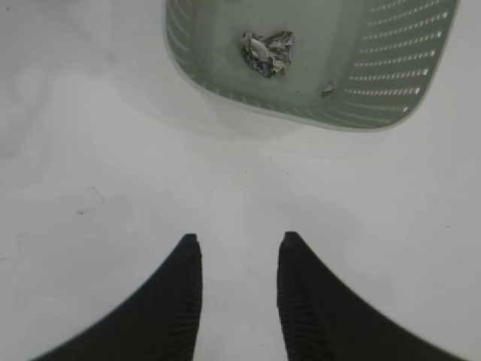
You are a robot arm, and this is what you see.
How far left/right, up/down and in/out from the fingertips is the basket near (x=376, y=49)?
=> Right 4.0 inches, then up 1.6 inches, then forward 6.8 inches.
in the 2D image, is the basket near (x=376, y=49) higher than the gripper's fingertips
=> Yes.
